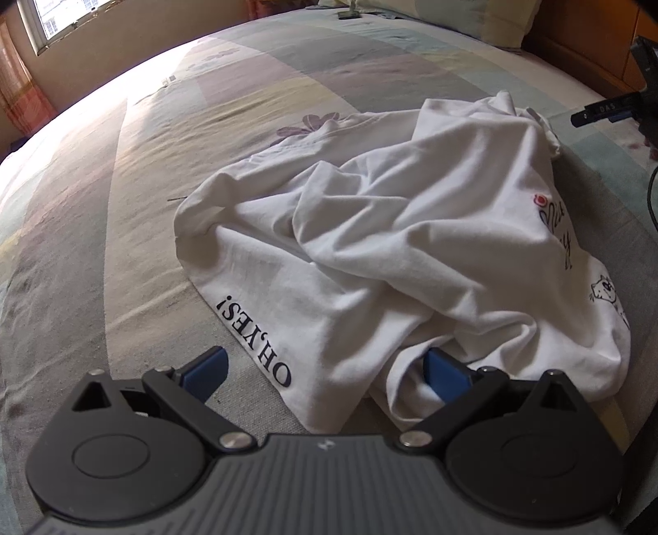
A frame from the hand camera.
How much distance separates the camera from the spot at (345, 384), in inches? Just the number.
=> 5.9
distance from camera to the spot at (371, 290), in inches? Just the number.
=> 6.5
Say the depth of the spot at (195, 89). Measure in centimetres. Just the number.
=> 47.9
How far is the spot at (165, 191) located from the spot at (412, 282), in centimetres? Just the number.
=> 29.2
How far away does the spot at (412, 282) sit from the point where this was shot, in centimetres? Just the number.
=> 15.0
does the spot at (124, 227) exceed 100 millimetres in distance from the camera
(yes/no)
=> yes
